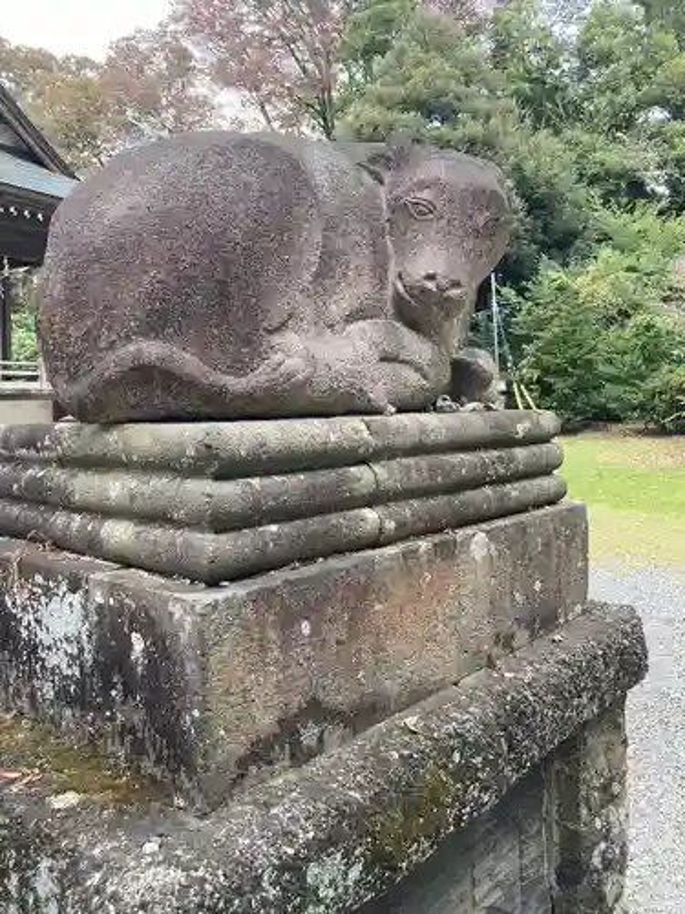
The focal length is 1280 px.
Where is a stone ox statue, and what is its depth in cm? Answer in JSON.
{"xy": [265, 278], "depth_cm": 236.1}
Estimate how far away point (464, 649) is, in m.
2.52
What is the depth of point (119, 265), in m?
2.30
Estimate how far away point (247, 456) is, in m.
2.15
